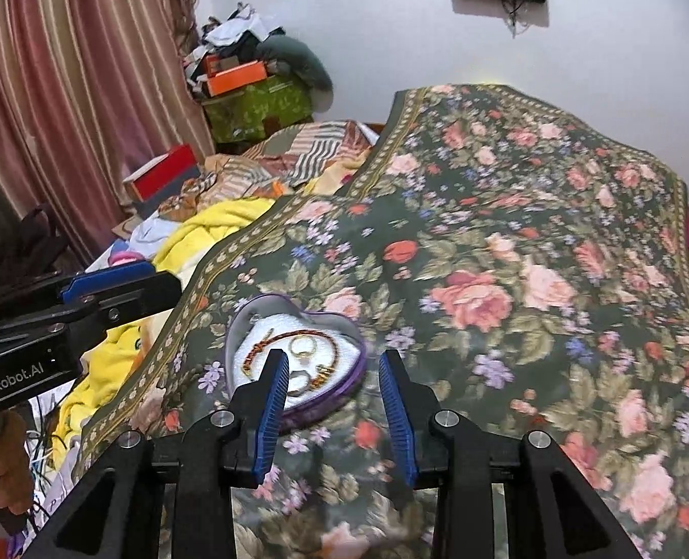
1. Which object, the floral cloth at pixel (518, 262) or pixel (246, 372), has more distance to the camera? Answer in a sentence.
The floral cloth at pixel (518, 262) lies farther out.
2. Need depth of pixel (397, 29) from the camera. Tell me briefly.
1087 millimeters from the camera.
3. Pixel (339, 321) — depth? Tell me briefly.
About 218 millimeters from the camera.
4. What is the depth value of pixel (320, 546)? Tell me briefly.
137 millimeters.
